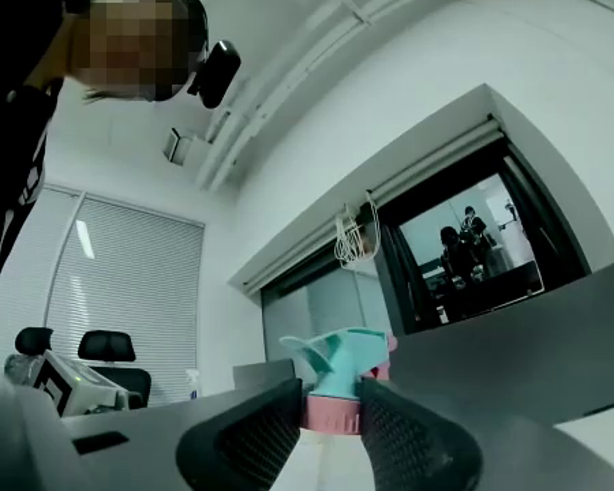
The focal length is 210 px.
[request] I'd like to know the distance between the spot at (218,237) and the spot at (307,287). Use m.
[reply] Around 1.00 m
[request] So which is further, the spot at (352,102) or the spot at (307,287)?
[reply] The spot at (307,287)
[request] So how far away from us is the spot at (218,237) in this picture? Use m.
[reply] Around 1.97 m
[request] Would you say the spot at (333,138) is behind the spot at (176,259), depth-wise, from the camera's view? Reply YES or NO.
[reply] NO
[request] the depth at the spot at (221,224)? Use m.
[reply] Around 2.06 m
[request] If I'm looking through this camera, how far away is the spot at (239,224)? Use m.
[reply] Around 1.95 m
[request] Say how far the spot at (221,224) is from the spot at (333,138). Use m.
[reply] Around 1.42 m
